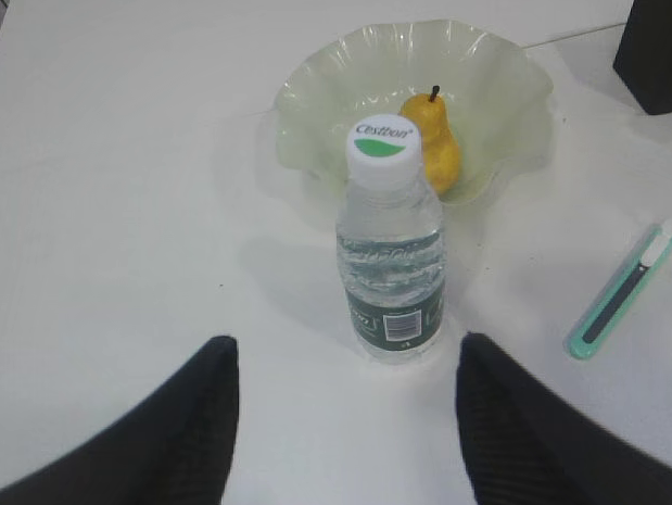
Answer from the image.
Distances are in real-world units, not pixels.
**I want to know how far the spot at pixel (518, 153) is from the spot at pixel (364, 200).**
About 20.5 centimeters.

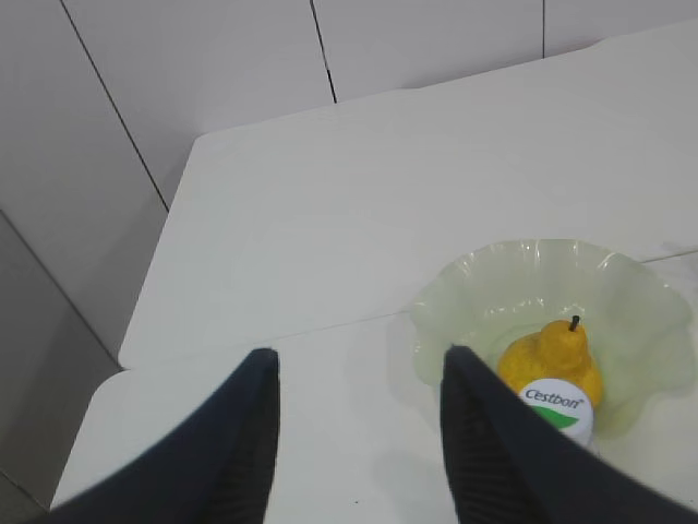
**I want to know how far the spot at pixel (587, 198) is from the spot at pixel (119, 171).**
About 87.3 centimeters.

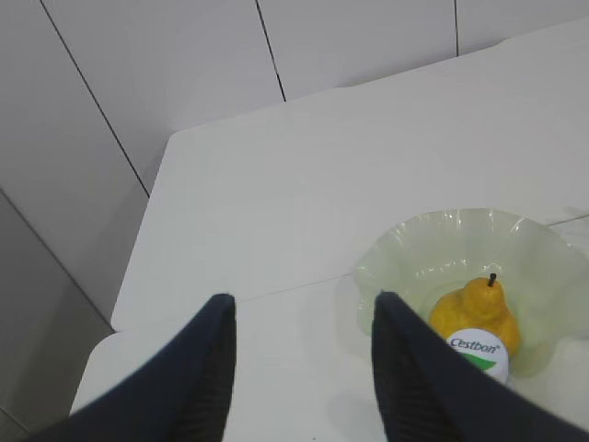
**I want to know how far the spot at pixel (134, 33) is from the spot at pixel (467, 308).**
About 84.3 centimeters.

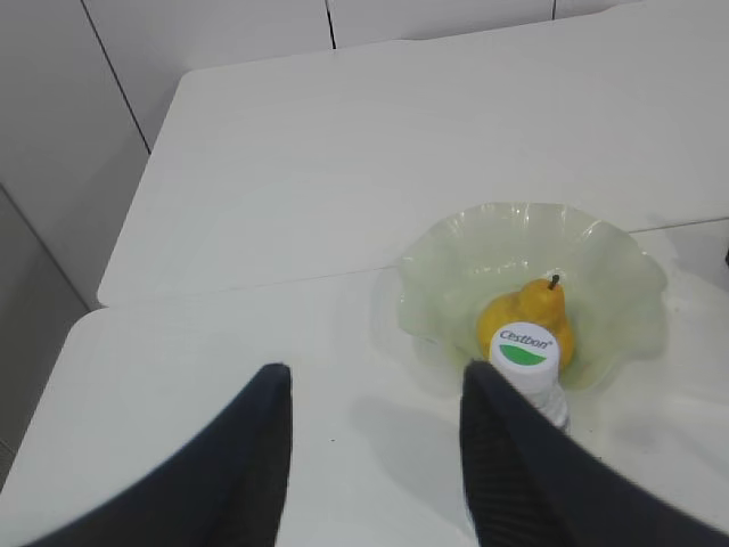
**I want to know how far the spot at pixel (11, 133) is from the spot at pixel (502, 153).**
About 93.4 centimeters.

